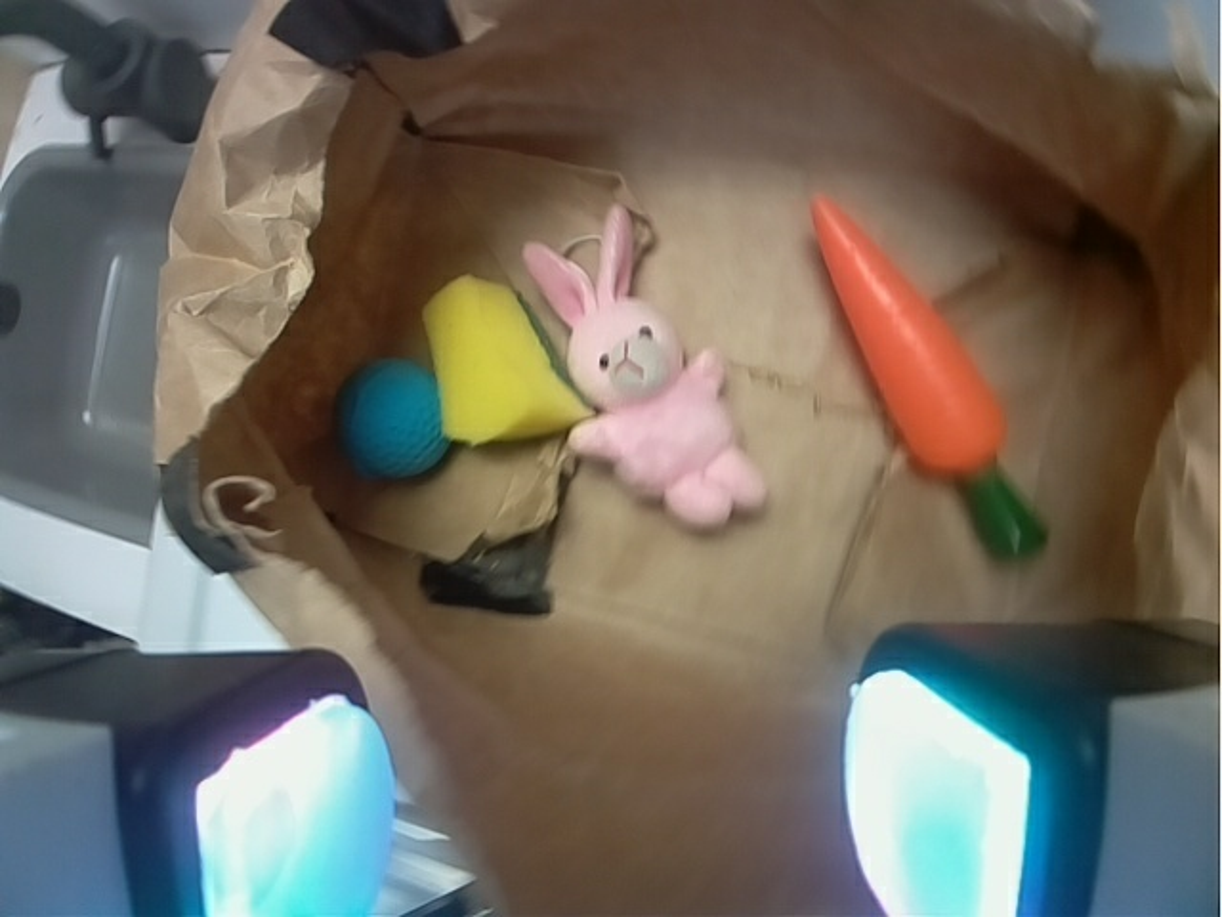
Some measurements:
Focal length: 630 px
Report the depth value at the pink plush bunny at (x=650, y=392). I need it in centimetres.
roughly 19.5 cm
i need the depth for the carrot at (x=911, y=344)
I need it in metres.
roughly 0.192 m
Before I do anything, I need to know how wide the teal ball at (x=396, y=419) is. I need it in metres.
roughly 0.034 m
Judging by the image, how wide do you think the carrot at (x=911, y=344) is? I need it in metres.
roughly 0.030 m
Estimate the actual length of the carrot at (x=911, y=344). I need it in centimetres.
roughly 13.3 cm
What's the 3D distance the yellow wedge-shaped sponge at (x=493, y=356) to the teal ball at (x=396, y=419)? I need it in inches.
roughly 1.6 in
